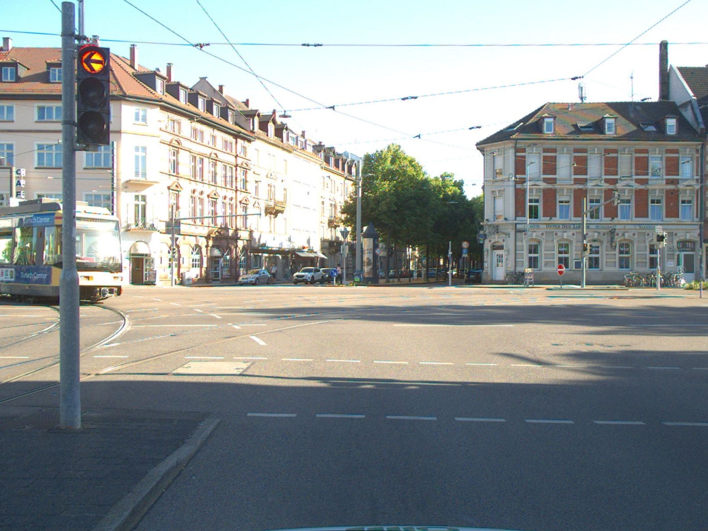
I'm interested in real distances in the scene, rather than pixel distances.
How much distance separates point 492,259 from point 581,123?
1316 cm

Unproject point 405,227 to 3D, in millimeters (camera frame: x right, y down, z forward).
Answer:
(4891, -3457, 68201)

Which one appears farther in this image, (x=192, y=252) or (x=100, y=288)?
(x=192, y=252)

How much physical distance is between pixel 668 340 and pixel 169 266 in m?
51.4

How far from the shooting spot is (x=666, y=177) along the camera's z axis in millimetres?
57729

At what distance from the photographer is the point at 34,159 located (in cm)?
5740

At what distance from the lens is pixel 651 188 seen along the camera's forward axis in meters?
57.6

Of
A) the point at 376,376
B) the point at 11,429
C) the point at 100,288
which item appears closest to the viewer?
the point at 11,429

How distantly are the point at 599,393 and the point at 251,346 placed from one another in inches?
233

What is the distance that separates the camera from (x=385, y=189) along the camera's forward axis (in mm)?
66007

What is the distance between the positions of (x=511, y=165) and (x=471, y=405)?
52131 millimetres

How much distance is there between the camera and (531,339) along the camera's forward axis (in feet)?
46.3

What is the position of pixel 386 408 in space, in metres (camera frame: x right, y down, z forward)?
(0.34, 1.41, 7.41)

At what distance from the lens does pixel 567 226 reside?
189 feet

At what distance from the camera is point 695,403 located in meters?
8.06

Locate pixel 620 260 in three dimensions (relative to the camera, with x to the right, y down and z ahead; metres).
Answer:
(23.19, -0.41, 61.87)

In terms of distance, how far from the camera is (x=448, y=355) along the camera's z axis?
38.0 ft

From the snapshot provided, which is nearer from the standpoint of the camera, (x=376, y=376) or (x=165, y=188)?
(x=376, y=376)

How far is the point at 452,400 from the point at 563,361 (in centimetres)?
392

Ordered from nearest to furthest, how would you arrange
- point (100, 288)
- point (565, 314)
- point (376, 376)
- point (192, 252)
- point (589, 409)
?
1. point (589, 409)
2. point (376, 376)
3. point (565, 314)
4. point (100, 288)
5. point (192, 252)

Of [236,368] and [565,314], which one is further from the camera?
[565,314]

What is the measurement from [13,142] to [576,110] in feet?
153

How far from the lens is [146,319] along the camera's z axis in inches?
719
